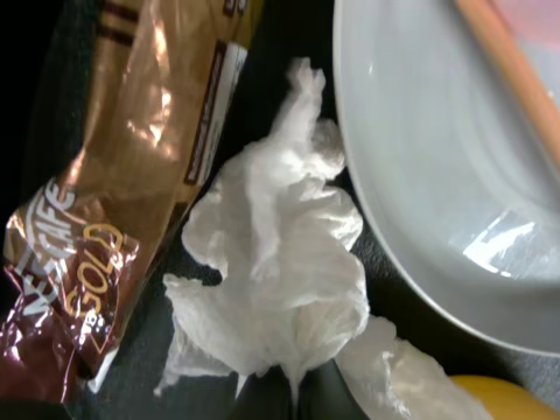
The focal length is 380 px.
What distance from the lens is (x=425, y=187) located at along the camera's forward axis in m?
0.11

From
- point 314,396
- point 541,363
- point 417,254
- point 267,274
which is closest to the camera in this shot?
point 314,396

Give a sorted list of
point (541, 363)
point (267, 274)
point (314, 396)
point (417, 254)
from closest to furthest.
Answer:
1. point (314, 396)
2. point (267, 274)
3. point (417, 254)
4. point (541, 363)

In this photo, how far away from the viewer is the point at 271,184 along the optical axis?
10.1 centimetres

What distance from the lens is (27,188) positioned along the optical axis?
10.2 centimetres

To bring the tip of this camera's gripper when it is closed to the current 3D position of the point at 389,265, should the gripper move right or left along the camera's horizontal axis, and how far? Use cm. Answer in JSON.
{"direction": "right", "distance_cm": 3.1}

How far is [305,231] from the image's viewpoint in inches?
3.93

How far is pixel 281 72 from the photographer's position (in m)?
0.10

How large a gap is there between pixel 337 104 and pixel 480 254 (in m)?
0.07

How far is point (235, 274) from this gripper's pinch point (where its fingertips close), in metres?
0.02

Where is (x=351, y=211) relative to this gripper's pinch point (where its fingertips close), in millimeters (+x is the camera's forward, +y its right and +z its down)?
(11, 16, -33)

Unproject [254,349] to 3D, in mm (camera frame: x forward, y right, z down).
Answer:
(86, -6, 32)

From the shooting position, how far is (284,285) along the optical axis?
92 mm

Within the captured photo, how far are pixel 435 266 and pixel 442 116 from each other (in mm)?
48

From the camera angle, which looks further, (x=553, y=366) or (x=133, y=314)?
(x=553, y=366)

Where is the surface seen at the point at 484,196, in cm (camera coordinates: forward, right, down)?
(11.5, 6.4, -0.4)

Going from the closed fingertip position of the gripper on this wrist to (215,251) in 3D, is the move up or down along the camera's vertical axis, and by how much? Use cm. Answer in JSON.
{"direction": "up", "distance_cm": 2.3}

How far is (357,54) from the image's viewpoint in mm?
99

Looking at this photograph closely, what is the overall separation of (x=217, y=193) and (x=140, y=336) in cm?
5.5

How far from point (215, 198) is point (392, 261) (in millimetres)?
59

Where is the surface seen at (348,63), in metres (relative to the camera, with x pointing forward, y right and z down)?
(0.100, 0.018, -0.039)

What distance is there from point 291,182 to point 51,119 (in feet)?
0.20

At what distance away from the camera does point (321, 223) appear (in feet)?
0.33

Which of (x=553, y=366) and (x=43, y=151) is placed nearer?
(x=43, y=151)

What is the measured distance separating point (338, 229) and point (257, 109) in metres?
0.04

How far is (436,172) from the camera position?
0.11 m

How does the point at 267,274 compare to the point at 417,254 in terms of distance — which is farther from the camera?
the point at 417,254
